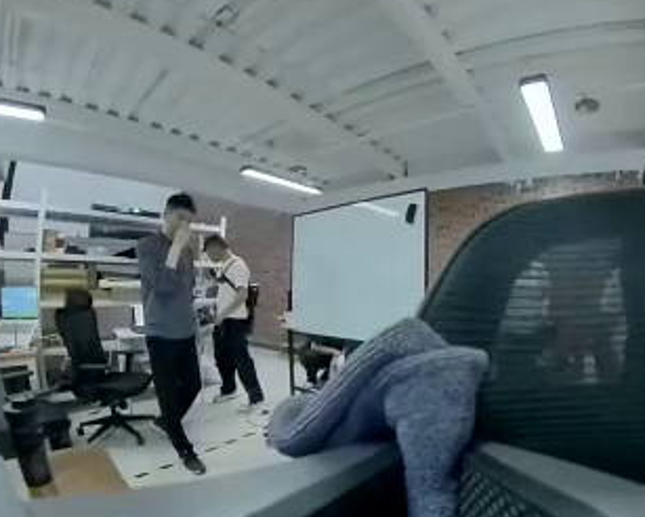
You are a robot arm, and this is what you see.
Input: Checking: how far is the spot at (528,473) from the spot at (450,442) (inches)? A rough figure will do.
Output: 1
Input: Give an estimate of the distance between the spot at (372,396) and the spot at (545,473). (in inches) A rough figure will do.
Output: 2
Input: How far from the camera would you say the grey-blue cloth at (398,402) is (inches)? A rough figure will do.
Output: 3
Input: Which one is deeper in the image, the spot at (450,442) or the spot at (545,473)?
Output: spot at (450,442)
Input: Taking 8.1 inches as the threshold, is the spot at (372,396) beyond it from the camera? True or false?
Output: false
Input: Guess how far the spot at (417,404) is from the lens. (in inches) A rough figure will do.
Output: 3
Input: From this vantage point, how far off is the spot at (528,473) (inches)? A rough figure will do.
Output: 2
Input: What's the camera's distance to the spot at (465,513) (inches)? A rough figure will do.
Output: 3
